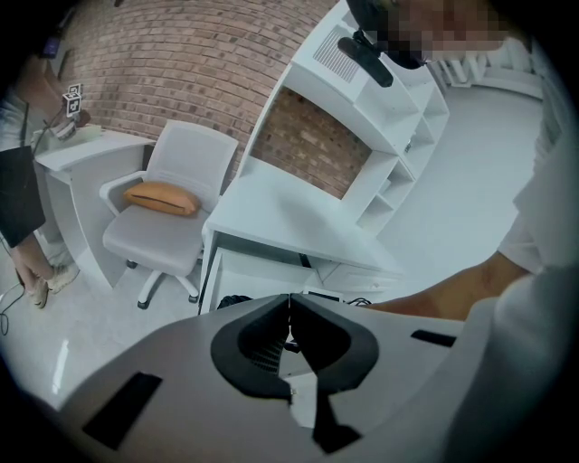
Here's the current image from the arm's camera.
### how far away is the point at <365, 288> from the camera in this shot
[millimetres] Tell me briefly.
From the lens, the point at <365, 288> is about 555 millimeters away.

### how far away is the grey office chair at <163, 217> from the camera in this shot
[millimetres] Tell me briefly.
From the lens, the grey office chair at <163, 217> is about 532 millimeters away.

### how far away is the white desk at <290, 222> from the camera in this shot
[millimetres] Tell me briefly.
From the lens, the white desk at <290, 222> is about 406 millimeters away.

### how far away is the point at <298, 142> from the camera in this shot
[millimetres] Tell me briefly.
From the lens, the point at <298, 142> is about 740 millimeters away.

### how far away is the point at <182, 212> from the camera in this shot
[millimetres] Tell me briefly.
From the lens, the point at <182, 212> is about 557 millimeters away.

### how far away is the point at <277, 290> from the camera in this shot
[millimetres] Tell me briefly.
From the lens, the point at <277, 290> is about 423 millimeters away.

